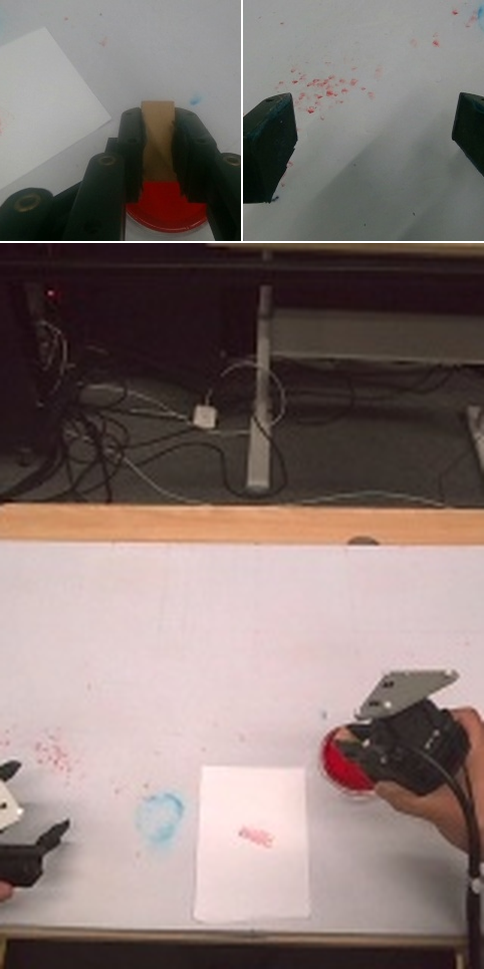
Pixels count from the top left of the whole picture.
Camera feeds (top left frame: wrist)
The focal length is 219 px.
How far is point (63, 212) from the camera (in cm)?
6.3
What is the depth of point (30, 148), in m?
0.153
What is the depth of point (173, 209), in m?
0.135
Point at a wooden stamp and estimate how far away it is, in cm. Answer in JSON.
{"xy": [158, 136], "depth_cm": 10.1}
